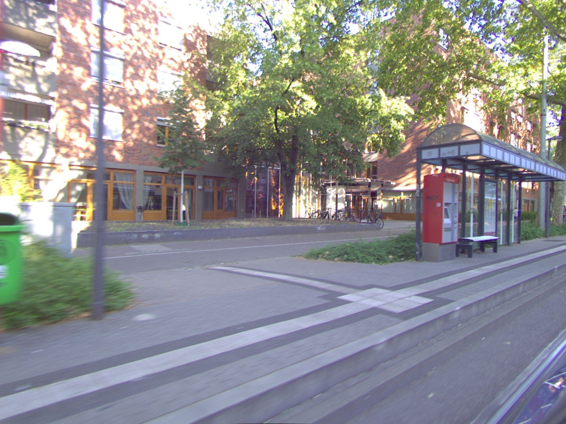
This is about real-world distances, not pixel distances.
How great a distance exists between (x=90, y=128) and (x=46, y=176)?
332 centimetres

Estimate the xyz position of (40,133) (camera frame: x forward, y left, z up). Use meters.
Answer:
(17.41, 12.24, 3.84)

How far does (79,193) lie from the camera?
22884 millimetres

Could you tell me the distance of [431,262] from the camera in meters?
7.73

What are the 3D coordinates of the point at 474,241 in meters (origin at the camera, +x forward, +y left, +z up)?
(10.67, -5.72, -0.85)

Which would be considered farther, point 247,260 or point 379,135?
point 379,135

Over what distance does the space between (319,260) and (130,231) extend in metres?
6.58

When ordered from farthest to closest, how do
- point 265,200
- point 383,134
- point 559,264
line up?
point 265,200 → point 383,134 → point 559,264

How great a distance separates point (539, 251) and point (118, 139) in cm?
2000

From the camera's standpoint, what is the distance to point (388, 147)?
21.3 meters

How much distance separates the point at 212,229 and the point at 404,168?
2750cm

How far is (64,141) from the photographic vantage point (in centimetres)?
1811

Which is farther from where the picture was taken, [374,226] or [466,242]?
[374,226]

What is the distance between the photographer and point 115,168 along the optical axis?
787 inches

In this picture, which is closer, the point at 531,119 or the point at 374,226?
the point at 374,226

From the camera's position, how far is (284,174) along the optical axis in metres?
21.2

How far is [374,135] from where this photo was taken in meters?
23.3

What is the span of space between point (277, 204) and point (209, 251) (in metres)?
21.5

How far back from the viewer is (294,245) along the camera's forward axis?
474 inches

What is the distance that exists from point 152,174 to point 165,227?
1219cm

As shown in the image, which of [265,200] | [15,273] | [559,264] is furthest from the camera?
[265,200]

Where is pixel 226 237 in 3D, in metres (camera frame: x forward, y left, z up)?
(13.89, 2.25, -0.97)

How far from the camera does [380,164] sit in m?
37.9
